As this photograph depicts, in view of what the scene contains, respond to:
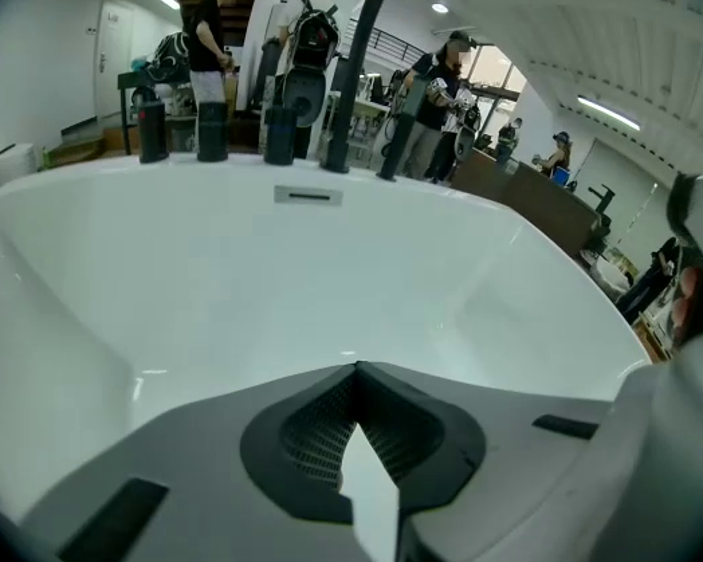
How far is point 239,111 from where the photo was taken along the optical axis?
1.77 meters

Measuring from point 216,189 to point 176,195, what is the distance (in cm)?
6.4

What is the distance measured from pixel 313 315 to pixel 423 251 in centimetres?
33.0

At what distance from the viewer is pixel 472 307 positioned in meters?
0.71

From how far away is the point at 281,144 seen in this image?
9.78 inches

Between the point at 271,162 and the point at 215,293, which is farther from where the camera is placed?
the point at 215,293

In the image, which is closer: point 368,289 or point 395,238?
point 395,238

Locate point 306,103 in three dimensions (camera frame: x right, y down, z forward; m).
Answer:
(-0.358, -1.327, 1.177)

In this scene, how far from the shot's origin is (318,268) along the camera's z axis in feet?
1.38

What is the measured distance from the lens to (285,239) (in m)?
0.35

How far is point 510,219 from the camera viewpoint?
525 mm

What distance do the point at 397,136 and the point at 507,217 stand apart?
0.48m

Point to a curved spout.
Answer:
[358,46]

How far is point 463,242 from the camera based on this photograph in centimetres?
53.8

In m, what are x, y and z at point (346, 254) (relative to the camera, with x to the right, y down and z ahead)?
(-0.010, -0.056, 0.420)

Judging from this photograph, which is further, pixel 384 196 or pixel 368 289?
pixel 368 289

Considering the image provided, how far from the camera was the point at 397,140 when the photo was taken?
0.970ft

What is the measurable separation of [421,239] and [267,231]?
0.35 metres
